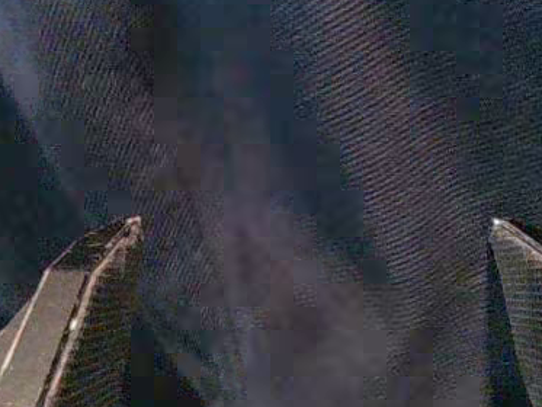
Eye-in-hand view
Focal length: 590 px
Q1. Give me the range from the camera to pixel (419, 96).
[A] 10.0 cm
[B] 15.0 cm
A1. A

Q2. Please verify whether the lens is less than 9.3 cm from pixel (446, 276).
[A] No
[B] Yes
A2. A

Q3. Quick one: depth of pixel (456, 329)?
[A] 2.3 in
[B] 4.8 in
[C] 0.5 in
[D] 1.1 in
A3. B

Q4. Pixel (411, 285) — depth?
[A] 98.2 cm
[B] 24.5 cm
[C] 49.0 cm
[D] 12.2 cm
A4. D

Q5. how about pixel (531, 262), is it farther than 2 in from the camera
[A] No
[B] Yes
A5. B

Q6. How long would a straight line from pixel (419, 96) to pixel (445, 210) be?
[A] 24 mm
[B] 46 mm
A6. A

